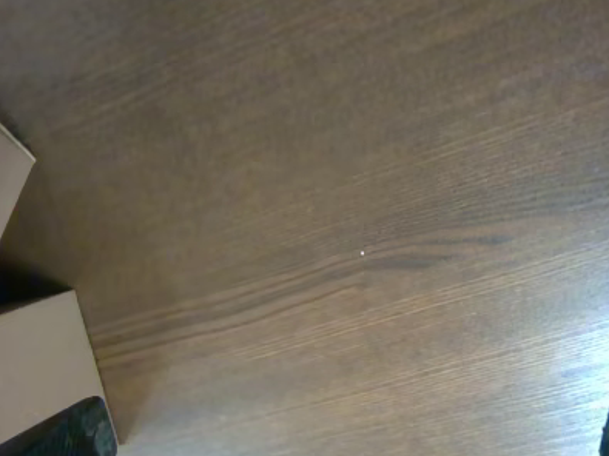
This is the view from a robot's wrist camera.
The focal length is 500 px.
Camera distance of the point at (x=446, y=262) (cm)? Maybe 32.9 cm.
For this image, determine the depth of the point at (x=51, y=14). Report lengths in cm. The point at (x=51, y=14) sits about 37.4 cm away.
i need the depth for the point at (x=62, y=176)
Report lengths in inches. It's 15.3 in away.
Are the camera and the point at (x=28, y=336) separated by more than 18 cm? Yes.
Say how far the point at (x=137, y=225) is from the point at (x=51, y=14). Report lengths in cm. roughly 15.9 cm
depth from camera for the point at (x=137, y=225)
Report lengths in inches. About 15.0 in.
